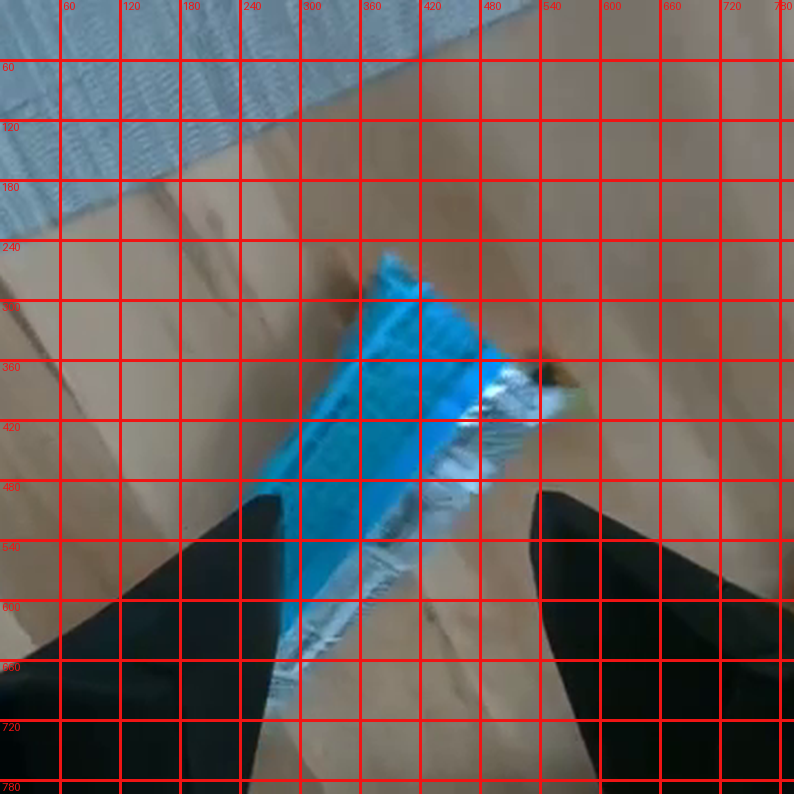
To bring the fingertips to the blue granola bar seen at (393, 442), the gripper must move zero centimetres to the left, one centimetre up and one centimetre forward.
